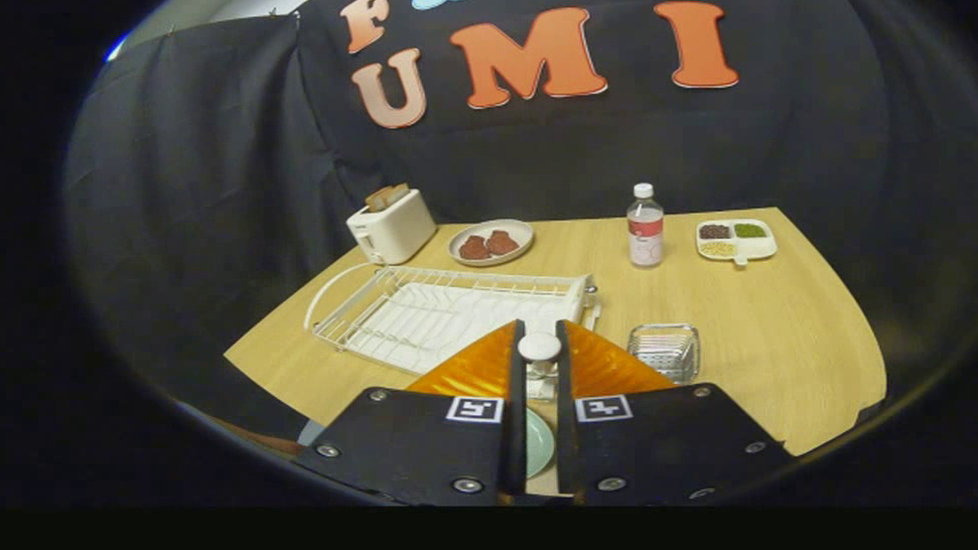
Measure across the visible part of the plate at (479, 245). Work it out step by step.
True size: about 20.2 cm
Opposite edges: (450, 253), (533, 232)
Size in the image = sqrt((533 - 450)^2 + (253 - 232)^2) = 86 px
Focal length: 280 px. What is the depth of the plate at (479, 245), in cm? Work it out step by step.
Distance = focal length * true size / size in the image = 280 * 20.2 / 86 = 65.8 cm
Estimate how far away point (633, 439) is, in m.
0.054
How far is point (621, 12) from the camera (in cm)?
46.4
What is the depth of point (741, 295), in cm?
35.5
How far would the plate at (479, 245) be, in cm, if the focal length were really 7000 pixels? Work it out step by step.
Distance = focal length * true size / size in the image = 7000 * 20.2 / 86 = 1644.2 cm
